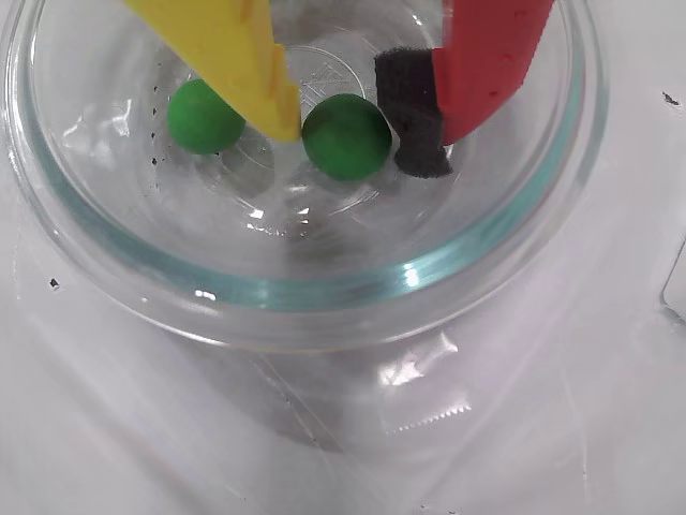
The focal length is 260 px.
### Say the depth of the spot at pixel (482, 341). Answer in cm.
12.1 centimetres

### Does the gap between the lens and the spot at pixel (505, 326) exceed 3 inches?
yes

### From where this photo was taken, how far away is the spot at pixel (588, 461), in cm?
11.3 centimetres

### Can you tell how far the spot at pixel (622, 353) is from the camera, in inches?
4.5 inches

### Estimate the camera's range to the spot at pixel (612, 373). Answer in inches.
4.5 inches

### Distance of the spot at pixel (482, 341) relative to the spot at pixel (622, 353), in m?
0.059 metres

